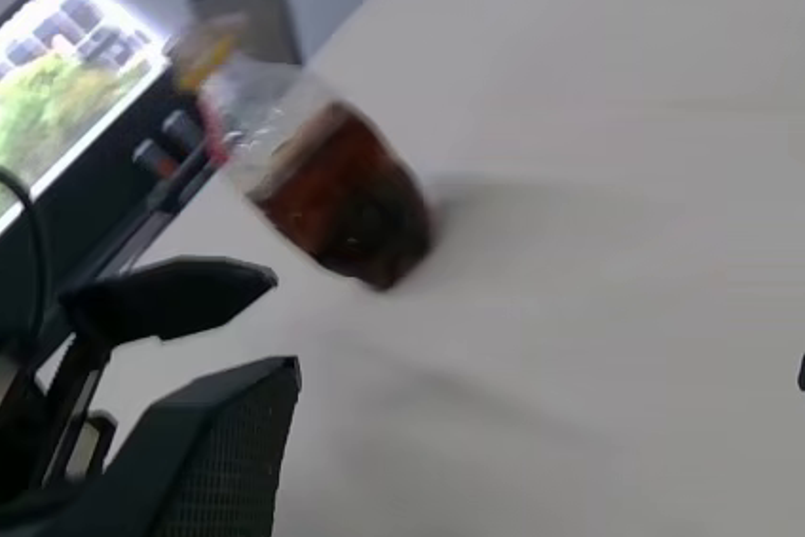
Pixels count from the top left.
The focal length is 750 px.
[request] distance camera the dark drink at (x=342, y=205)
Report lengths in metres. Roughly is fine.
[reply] 0.36 metres
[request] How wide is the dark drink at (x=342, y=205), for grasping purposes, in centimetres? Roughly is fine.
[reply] 6 centimetres
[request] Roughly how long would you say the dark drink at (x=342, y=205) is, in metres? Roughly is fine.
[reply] 0.15 metres
